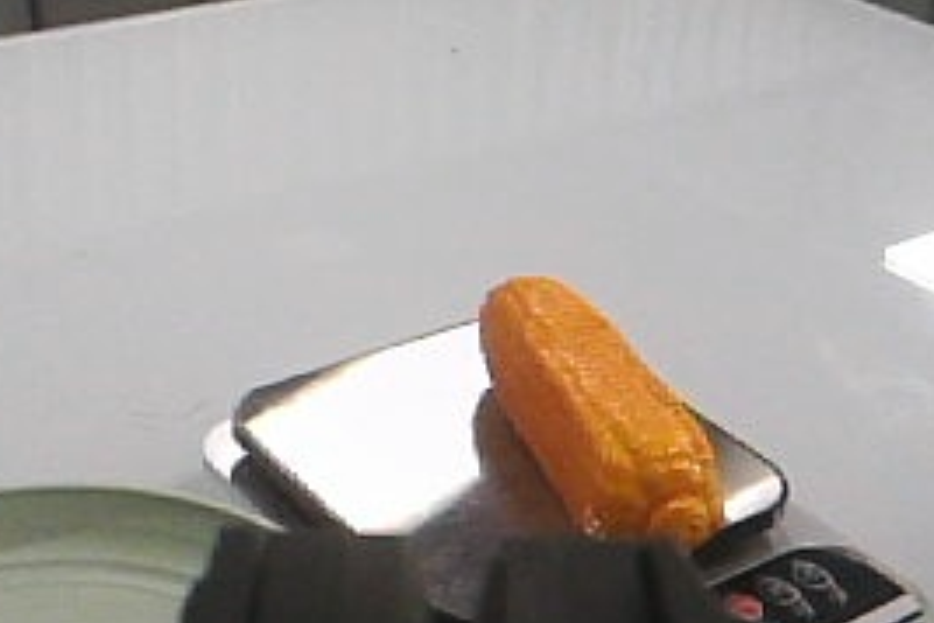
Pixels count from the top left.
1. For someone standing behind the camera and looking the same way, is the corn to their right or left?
right
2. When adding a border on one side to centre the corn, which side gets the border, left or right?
right
